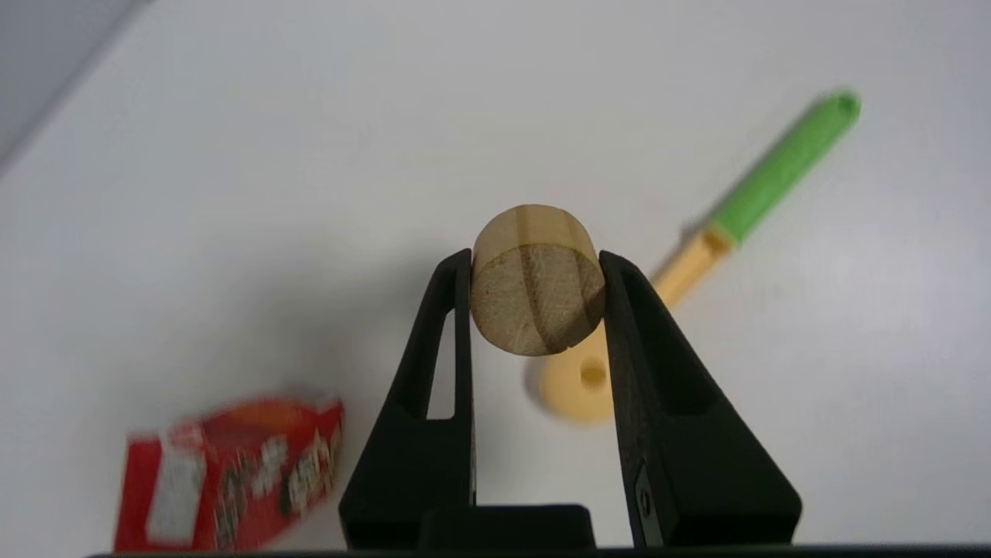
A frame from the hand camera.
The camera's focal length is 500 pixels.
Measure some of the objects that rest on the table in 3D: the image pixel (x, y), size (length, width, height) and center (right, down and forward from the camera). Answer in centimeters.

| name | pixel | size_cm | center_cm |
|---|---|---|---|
| red snack packet | [234, 477] | [4.2, 3.7, 8.5] | [-9.2, 7.1, 19.3] |

